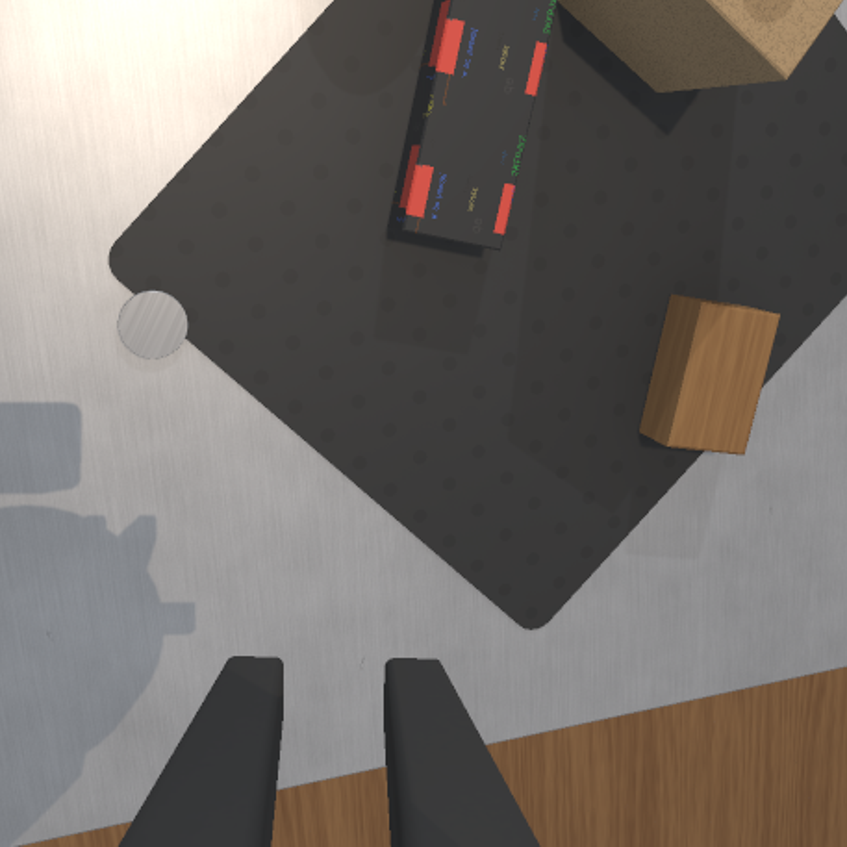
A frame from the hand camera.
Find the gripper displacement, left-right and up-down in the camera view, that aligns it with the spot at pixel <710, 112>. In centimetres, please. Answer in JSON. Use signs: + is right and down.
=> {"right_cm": 15.4, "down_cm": -6.1}
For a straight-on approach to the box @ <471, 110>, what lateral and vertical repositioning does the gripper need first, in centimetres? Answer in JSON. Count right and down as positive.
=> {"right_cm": 4.8, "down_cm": -6.1}
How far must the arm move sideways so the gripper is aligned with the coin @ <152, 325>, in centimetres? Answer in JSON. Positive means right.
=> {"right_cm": -7.1}
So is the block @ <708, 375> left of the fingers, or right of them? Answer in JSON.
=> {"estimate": "right"}
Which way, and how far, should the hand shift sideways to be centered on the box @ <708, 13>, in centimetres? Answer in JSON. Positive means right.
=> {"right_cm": 12.0}
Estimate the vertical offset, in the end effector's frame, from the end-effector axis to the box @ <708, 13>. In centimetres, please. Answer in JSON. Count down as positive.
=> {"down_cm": -9.1}
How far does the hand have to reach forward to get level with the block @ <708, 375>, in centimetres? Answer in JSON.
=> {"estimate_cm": 30.9}
